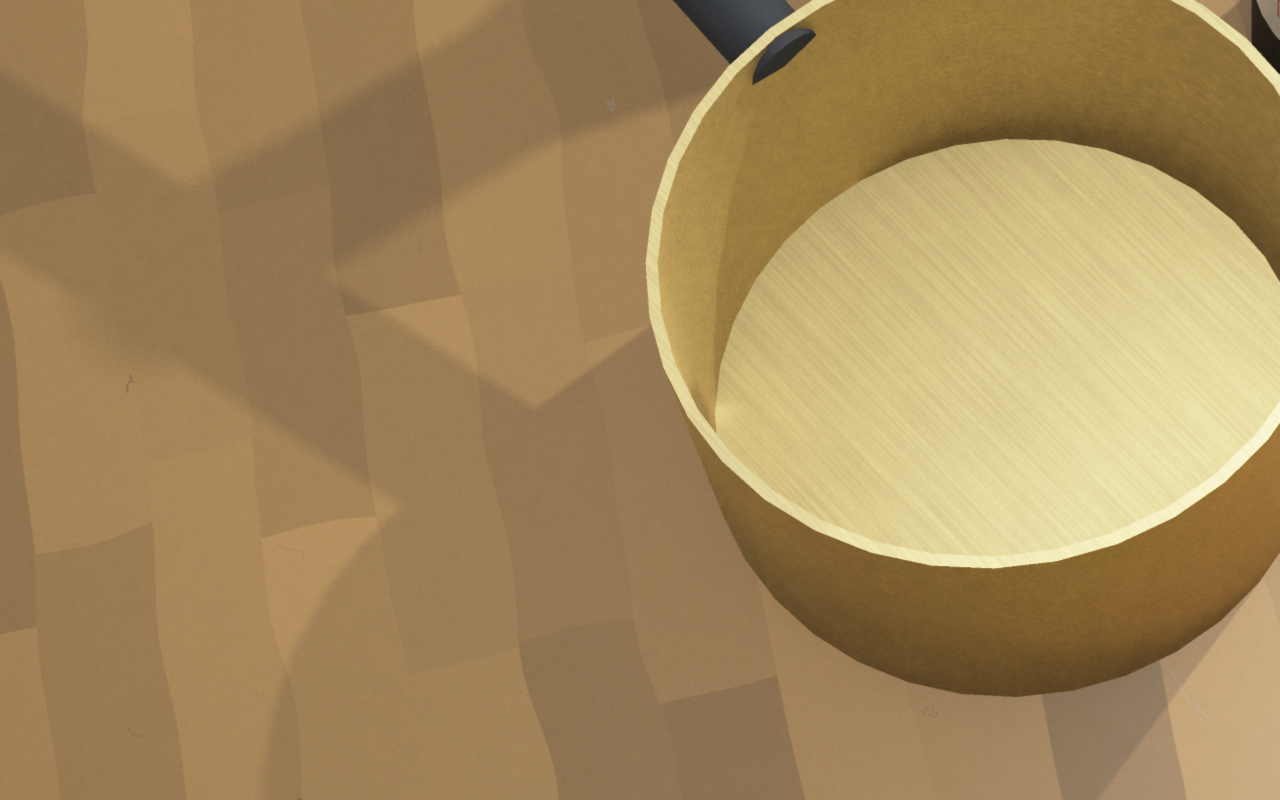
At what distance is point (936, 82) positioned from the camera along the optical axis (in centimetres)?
101.3

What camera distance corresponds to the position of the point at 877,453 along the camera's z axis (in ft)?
3.309

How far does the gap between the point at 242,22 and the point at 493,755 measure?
0.242 m

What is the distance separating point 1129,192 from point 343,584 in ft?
0.783

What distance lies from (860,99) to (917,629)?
153mm

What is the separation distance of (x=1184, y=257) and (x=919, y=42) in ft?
0.313

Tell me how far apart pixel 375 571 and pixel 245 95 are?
15.7cm

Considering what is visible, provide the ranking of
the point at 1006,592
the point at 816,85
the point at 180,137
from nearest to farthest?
the point at 1006,592 → the point at 816,85 → the point at 180,137

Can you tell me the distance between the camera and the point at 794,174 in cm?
101.8

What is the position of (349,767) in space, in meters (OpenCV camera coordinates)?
(-0.077, 0.097, 0.998)

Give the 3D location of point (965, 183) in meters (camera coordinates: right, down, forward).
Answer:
(0.089, -0.059, 1.038)

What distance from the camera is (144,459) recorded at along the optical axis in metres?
1.045

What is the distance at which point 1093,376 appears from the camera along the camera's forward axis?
1009 mm

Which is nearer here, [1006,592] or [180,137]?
[1006,592]

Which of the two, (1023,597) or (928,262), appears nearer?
(1023,597)

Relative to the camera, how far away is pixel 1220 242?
1.020 meters

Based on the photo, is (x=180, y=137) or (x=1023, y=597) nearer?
(x=1023, y=597)

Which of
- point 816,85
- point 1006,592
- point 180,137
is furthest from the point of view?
point 180,137

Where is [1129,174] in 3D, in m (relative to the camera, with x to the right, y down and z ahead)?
(0.134, -0.062, 1.032)

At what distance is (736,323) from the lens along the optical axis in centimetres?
103.1

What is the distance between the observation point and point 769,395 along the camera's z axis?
102.0 cm

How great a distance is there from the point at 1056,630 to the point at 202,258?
0.281 metres

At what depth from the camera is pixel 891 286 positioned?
1.029 metres
